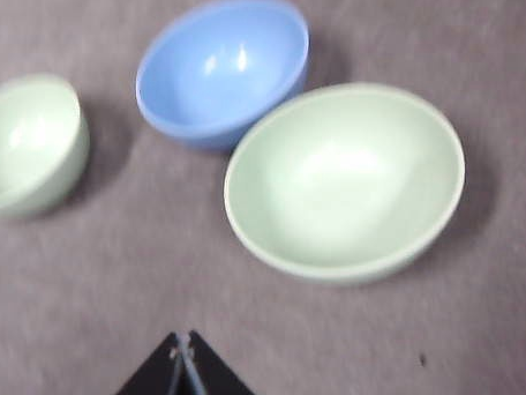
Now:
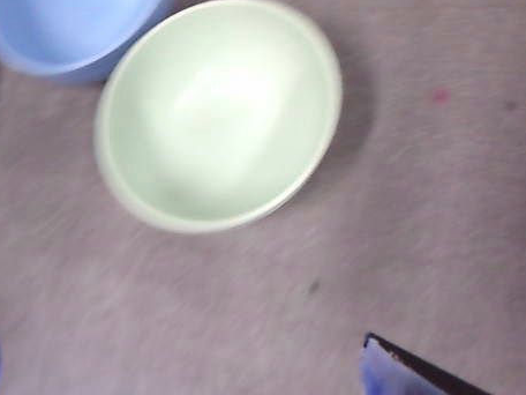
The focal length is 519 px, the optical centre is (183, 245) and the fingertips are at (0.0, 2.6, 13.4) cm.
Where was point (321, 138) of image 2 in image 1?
[445, 209]
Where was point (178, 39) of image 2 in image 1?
[307, 118]
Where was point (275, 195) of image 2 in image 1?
[391, 252]
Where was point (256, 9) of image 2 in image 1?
[385, 98]
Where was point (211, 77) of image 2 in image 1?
[333, 155]
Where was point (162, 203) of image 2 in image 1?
[272, 249]
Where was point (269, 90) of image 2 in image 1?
[389, 170]
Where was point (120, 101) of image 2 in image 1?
[244, 162]
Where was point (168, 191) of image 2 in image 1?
[281, 242]
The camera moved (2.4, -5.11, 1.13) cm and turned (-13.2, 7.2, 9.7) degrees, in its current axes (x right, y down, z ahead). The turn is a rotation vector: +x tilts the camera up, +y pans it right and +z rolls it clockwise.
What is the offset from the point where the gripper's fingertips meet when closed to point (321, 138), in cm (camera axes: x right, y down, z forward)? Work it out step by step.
Same point in image 1: (445, 209)
Lens distortion: small
Corrected for the turn = (445, 209) rotated by (13.2, -7.2, -9.7) degrees = (359, 51)
Parallax in y = 51 − 138 = -87 px
Pixels from centre = 51 − 245 = -194 px
Depth = (focal length × move down − pixels from centre × move ahead) / parallax = (519 × (-5.11) − (-194) × 1.13) / (-87) = (-2652.09 − (-219.22)) / (-87) = -2432.87 / (-87) = 28.0 cm
Right of the camera = (x − centre x) × depth / focal length = (321 − 183) × 28.0 / 519 = 7.4 cm
Down from the camera = (y − centre y) × depth / focal length = (138 − 245) × 28.0 / 519 = -5.8 cm
From the fingertips = (right, down, depth) − fingertips = (7.4, -5.8, 28.0) − (0.0, 2.6, 13.4) = (7.4, -8.4, 14.6) cm
Between the fingers? no
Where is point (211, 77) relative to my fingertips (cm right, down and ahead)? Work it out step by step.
Same point in image 1: (333, 155)
Lens distortion: small
Corrected for the turn = (333, 155) rotated by (13.2, -7.2, -9.7) degrees = (245, 9)
Parallax in y = 9 − 77 = -68 px
Pixels from centre = 9 − 245 = -236 px
Depth = (focal length × move down − pixels from centre × move ahead) / parallax = (519 × (-5.11) − (-236) × 1.13) / (-68) = (-2652.09 − (-266.68)) / (-68) = -2385.41 / (-68) = 35.1 cm
Right of the camera = (x − centre x) × depth / focal length = (211 − 183) × 35.1 / 519 = 1.9 cm
Down from the camera = (y − centre y) × depth / focal length = (77 − 245) × 35.1 / 519 = -11.4 cm
From the fingertips = (right, down, depth) − fingertips = (1.9, -11.4, 35.1) − (0.0, 2.6, 13.4) = (1.9, -14.0, 21.7) cm
Between the fingers? no
